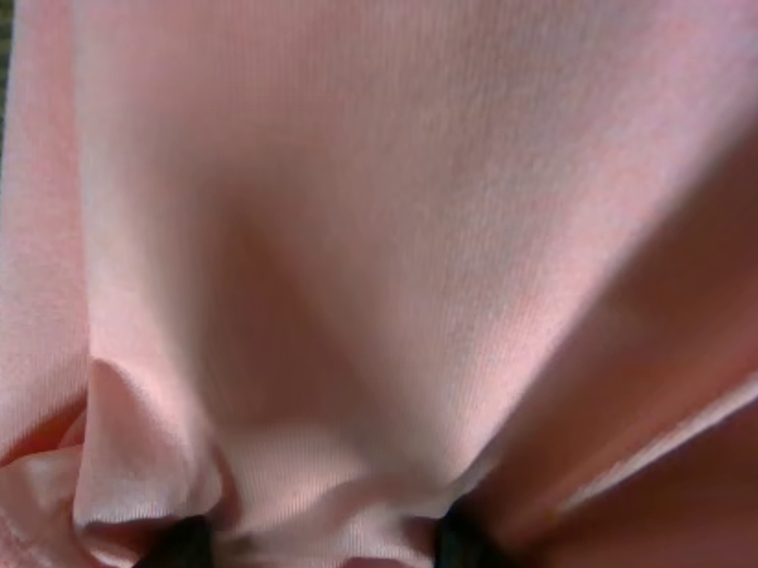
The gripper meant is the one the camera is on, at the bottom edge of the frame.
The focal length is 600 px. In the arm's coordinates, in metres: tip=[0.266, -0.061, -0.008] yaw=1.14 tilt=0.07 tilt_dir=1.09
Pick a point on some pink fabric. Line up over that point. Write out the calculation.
Pink fabric: pixel (474, 277)
Going straight down, the gripper lands at: (321, 545)
Offset right in the image ≈ 0.018 m
Offset up in the image ≈ 0.047 m
Image right, in the arm's axes = (cos(yaw), sin(yaw)) = (cos(1.14), sin(1.14)) = (0.418, 0.909)
Image up, in the arm's axes = (-sin(yaw), cos(yaw)) = (-0.909, 0.418)
Move = offset right × image right + offset up × image up = 0.018 × (0.418, 0.909) + 0.047 × (-0.909, 0.418) = (-0.035, 0.036) m
Goal = tip + move = (0.266, -0.061) + (-0.035, 0.036) = (0.231, -0.025) m
Length of the move = √((-0.035)² + 0.036²) = 0.050 m
Lined up before the move (within 0.02 m)? 0.050 ≥ 0.02, so no
